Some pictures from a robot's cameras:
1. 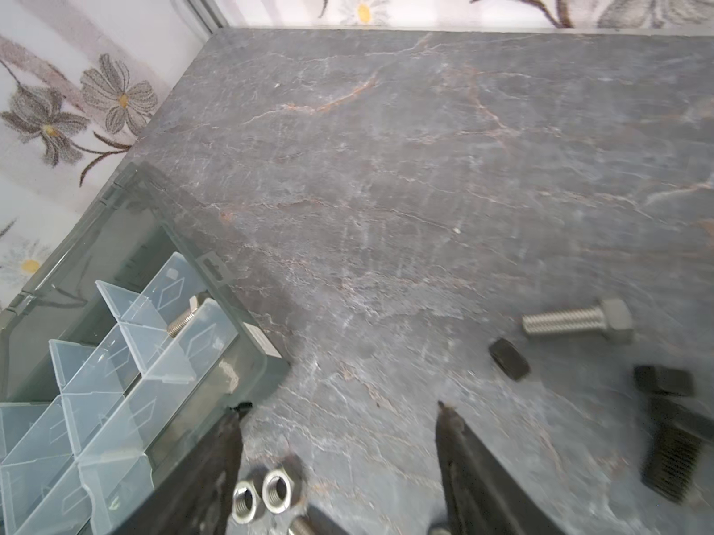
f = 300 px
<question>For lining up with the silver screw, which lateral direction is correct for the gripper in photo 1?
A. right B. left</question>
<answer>A.</answer>
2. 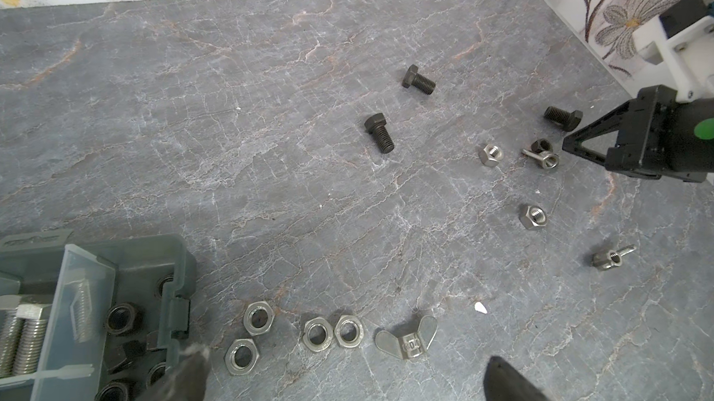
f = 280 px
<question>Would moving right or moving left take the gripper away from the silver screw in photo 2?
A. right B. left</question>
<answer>A.</answer>
